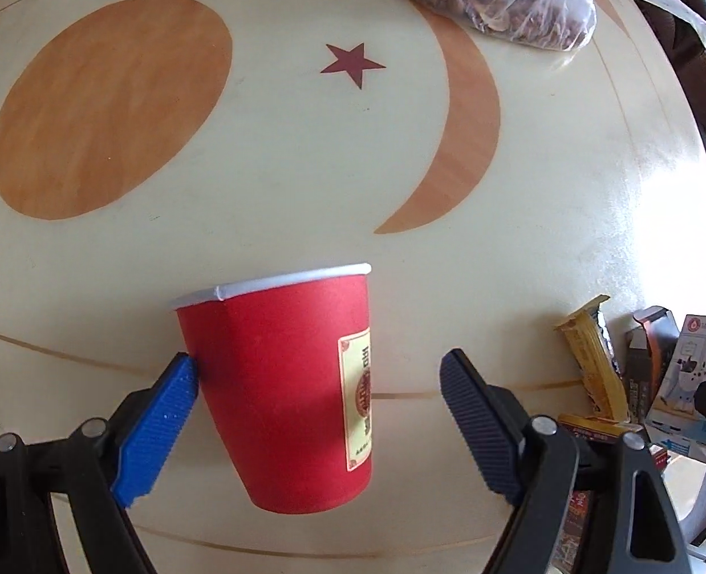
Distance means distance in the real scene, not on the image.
Point x=55, y=240 and point x=445, y=51 sit about 277 millimeters from each other.
The z-distance from the camera to point x=503, y=186 is 187 millimeters.
Going straight from point x=491, y=200 to point x=246, y=375 covers 158 millimeters.
The direct distance between point x=503, y=186 and point x=352, y=532 works out to 212 millimeters.
